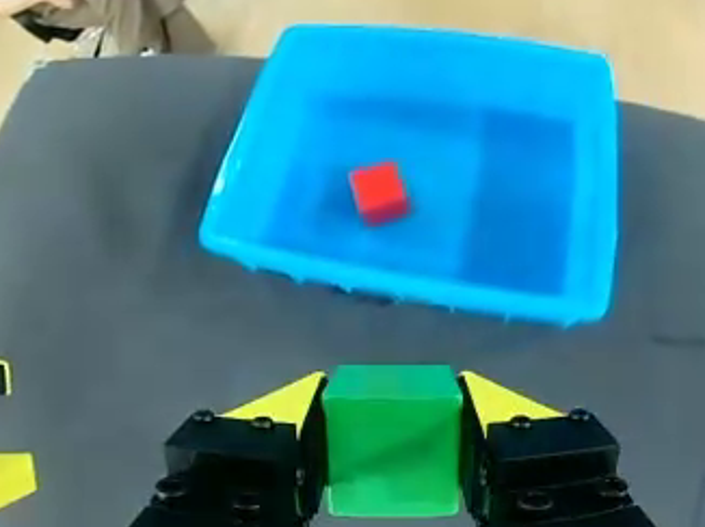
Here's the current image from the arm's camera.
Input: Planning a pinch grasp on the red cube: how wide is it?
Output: To grasp the red cube, the gripper must open about 0.033m.
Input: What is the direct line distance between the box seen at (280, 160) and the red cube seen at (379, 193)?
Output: The Euclidean distance from the box to the red cube measures 0.083m.
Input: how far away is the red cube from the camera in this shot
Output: The red cube is at a depth of 0.287m.
